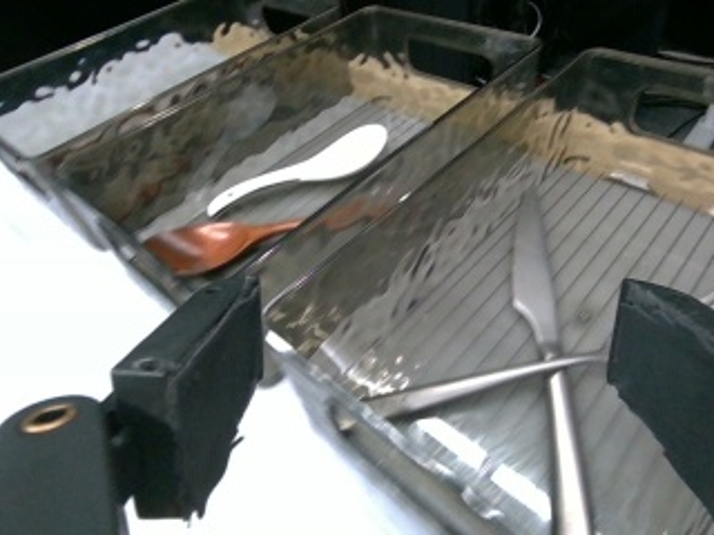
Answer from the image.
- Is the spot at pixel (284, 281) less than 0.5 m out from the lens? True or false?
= true
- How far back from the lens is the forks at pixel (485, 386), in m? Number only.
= 0.223
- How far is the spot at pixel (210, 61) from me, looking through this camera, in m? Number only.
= 0.497
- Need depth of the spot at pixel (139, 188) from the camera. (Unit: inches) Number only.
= 13.2
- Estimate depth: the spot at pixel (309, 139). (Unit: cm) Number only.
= 39.6
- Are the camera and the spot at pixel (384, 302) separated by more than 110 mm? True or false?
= true
